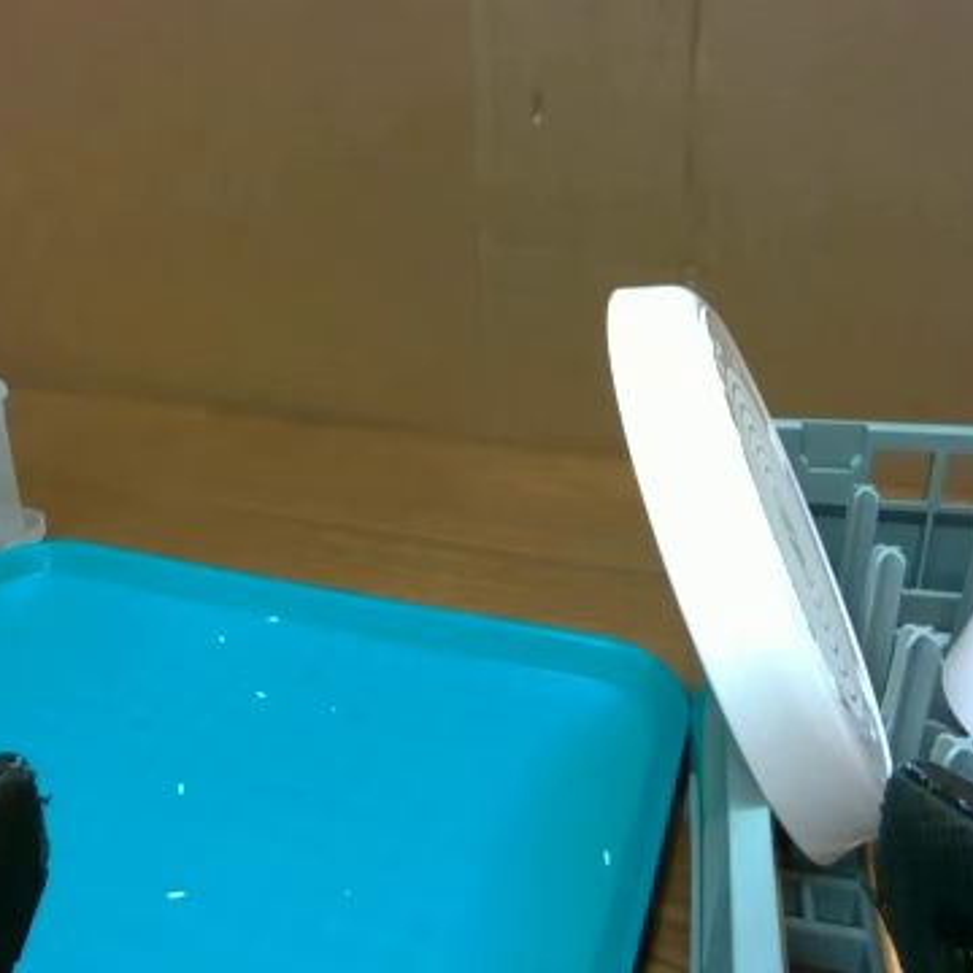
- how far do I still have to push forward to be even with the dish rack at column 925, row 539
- approx. 11.6 in
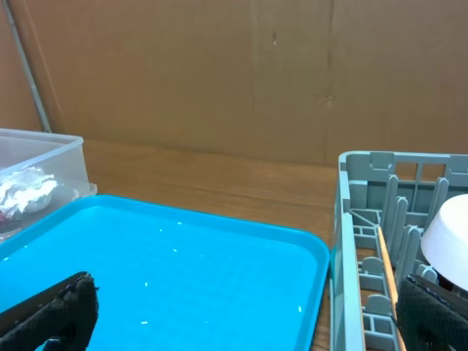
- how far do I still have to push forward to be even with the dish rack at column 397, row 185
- approx. 11.0 in
